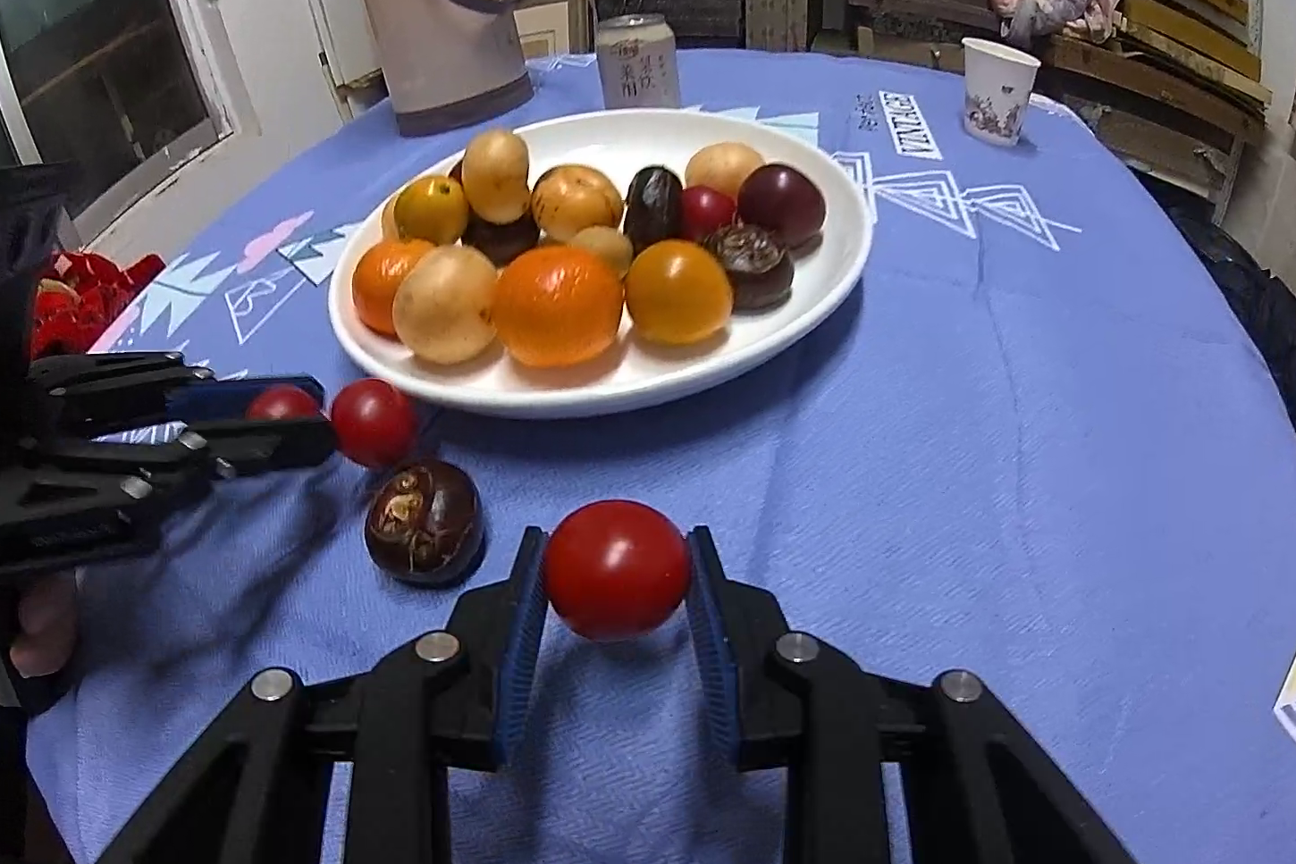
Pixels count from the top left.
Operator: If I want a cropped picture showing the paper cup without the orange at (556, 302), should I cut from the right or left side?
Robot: left
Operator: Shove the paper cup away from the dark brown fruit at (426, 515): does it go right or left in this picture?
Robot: right
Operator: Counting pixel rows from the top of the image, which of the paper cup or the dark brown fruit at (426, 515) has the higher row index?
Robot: the dark brown fruit
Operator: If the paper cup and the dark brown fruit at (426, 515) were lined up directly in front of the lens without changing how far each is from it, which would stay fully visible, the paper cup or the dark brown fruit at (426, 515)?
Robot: the dark brown fruit
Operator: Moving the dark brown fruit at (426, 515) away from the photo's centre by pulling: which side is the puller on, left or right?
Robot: left
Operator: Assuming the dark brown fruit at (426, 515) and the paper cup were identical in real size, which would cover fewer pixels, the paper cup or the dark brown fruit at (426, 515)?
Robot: the paper cup
